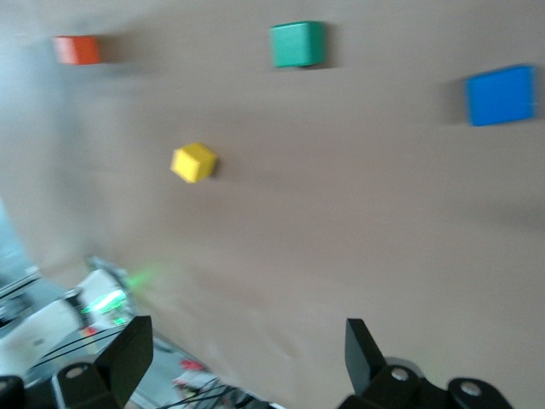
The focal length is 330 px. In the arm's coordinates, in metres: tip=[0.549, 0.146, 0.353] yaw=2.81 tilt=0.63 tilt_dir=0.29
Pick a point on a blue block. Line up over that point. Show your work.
Blue block: pixel (500, 95)
Spot straight below the gripper: (399, 145)
Gap right in the image ≈ 0.094 m
Gap up in the image ≈ 0.078 m
Image right, in the arm's axes = (cos(yaw), sin(yaw)) = (cos(2.81), sin(2.81)) = (-0.946, 0.326)
Image up, in the arm's axes = (-sin(yaw), cos(yaw)) = (-0.326, -0.946)
Move = gap right × image right + gap up × image up = 0.094 × (-0.946, 0.326) + 0.078 × (-0.326, -0.946) = (-0.114, -0.043) m
Target = tip + move = (0.549, 0.146) + (-0.114, -0.043) = (0.435, 0.103) m
Distance to move = √((-0.114)² + (-0.043)²) = 0.122 m
Lined up before moving (within 0.02 m)? 0.122 ≥ 0.02, so no
